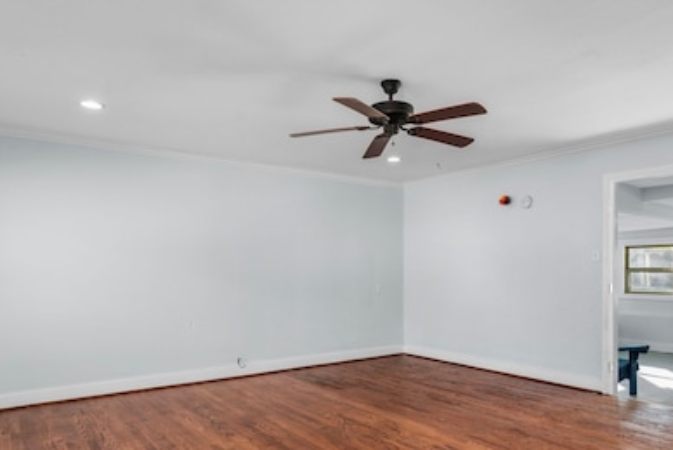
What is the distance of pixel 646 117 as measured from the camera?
13.4 feet

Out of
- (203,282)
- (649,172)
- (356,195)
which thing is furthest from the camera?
(356,195)

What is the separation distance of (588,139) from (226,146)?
3644 millimetres

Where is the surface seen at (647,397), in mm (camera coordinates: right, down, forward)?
(3453, 1900, 5206)

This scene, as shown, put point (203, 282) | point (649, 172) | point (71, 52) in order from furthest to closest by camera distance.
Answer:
point (203, 282) → point (649, 172) → point (71, 52)

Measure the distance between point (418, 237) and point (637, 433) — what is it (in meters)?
4.01

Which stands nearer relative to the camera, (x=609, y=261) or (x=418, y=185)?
(x=609, y=261)

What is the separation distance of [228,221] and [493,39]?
3.95 metres

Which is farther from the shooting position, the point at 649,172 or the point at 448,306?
the point at 448,306

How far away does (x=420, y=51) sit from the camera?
118 inches

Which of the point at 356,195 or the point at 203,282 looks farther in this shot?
the point at 356,195

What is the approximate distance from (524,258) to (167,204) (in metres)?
3.97

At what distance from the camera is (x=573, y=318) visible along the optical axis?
509cm

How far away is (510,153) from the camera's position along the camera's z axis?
5501 millimetres

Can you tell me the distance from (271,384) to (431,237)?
9.62ft

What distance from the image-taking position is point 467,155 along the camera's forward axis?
221 inches

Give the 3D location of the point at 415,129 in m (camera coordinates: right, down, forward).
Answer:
(0.58, -0.67, 3.66)

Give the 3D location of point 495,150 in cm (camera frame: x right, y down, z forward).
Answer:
(170, -78, 535)

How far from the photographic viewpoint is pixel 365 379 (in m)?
5.69

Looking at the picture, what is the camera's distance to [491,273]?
604cm

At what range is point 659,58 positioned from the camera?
9.72 feet

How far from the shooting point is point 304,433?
3864mm

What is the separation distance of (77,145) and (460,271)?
4.47 m
